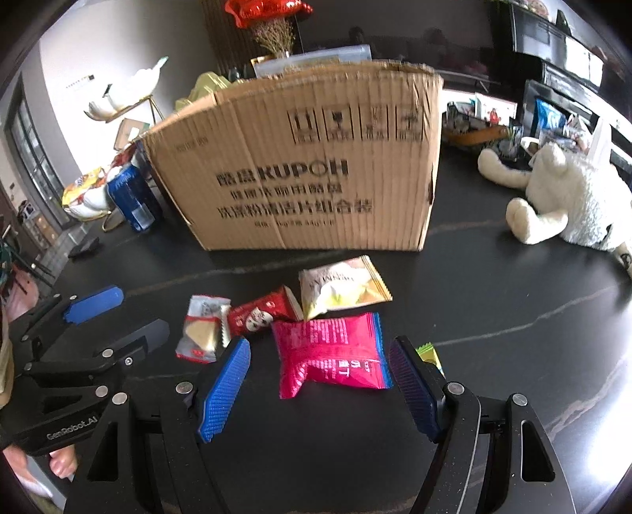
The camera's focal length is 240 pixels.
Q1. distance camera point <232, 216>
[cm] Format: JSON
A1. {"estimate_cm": 20.7}

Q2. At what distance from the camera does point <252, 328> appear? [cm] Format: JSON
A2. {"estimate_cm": 17.8}

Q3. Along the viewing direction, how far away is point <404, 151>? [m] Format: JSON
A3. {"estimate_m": 0.134}

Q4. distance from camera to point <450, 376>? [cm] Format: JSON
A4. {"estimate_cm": 14.2}

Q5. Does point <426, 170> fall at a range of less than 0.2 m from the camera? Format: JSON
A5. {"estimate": true}

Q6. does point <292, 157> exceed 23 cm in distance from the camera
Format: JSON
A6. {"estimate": false}

